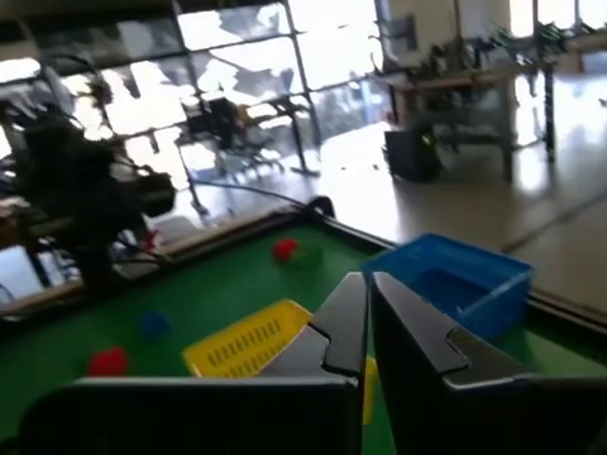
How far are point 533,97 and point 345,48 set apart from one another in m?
1.585

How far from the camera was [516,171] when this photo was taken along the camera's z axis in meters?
2.834

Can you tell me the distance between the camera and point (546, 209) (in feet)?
7.271

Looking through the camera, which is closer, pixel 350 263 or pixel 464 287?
pixel 464 287

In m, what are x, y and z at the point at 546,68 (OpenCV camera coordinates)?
(1.885, -1.231, 3.046)

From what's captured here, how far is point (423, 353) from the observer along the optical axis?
0.064 m

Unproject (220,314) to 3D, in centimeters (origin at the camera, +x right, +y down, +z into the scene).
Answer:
(-9.3, 9.8, 48.0)

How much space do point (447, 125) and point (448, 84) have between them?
44.4 cm

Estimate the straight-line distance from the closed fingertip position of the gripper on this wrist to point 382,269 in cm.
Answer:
34.4

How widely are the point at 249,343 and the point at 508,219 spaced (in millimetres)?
2178

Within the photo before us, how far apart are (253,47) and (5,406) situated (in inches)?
123.40

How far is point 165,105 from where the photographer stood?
9.755 feet

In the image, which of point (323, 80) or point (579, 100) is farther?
point (579, 100)

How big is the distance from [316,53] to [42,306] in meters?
3.185

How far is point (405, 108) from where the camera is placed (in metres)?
3.444

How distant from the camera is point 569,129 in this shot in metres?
3.409

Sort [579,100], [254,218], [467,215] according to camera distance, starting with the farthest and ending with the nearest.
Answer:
1. [579,100]
2. [467,215]
3. [254,218]

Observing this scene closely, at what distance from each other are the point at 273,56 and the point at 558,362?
3.283m

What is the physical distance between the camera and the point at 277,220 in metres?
0.707

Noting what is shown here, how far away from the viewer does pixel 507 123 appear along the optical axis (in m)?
3.042

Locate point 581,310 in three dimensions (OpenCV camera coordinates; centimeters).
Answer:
(24.2, 7.2, 34.0)

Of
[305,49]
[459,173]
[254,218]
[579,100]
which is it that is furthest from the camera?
[579,100]

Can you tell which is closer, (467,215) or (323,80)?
(467,215)

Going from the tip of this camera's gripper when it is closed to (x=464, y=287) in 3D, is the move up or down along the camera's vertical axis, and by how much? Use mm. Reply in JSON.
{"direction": "down", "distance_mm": 46}

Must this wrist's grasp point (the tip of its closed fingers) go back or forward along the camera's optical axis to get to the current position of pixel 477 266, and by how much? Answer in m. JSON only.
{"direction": "forward", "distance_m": 0.315}

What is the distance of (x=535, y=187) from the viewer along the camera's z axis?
2.518 meters

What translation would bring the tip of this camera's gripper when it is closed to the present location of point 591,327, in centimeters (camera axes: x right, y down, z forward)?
(21.6, 6.4, 21.1)
